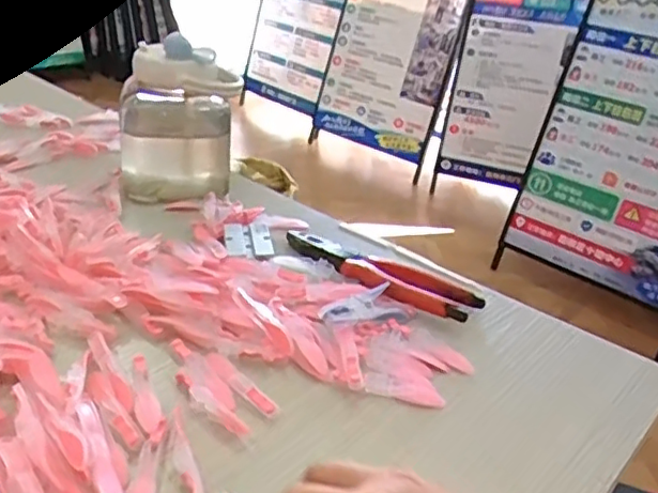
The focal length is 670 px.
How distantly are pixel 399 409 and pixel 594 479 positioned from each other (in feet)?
0.404

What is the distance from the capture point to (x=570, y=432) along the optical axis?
433 millimetres

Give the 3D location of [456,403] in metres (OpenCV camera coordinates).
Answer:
(0.086, 0.106, 0.448)

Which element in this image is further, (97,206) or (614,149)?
(614,149)

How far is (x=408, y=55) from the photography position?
268.3 cm

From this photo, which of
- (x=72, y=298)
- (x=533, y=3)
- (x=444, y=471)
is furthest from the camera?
(x=533, y=3)

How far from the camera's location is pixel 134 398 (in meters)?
0.419

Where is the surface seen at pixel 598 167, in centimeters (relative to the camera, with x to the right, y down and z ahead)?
(76.0, -22.3, 187.7)

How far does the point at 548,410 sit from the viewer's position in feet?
1.472

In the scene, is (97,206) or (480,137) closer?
(97,206)

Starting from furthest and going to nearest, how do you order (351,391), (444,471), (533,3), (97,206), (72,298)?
(533,3) > (97,206) > (72,298) > (351,391) > (444,471)

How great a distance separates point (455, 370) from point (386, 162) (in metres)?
2.427

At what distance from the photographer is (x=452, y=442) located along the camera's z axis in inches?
16.56

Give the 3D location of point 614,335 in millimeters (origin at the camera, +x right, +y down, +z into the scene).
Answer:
(820, 255, 1909)

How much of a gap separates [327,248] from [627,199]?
1470 millimetres

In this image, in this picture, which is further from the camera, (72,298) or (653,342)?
(653,342)

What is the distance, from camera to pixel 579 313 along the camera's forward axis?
6.417ft

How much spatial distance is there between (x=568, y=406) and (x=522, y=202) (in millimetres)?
1624

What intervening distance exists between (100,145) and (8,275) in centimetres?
31.1

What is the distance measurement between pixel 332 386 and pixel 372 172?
252.5 centimetres

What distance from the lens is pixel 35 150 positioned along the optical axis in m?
0.767

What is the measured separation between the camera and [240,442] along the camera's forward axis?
1.344ft

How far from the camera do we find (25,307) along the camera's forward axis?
49.8 centimetres
